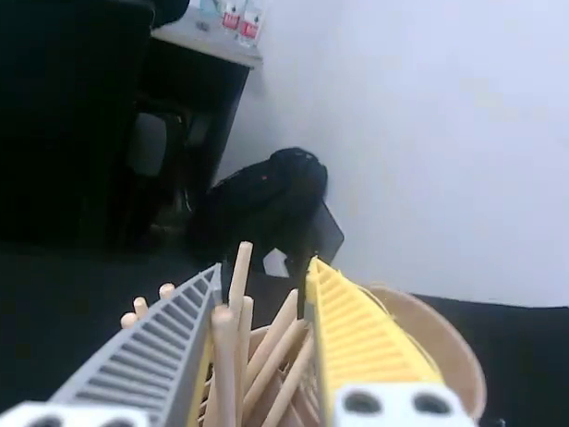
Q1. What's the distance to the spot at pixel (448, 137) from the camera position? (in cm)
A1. 83.4 cm.

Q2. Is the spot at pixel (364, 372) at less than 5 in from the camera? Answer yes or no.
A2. Yes.

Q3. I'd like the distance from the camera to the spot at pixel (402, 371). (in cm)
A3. 8.6 cm.

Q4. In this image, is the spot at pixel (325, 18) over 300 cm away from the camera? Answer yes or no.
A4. No.

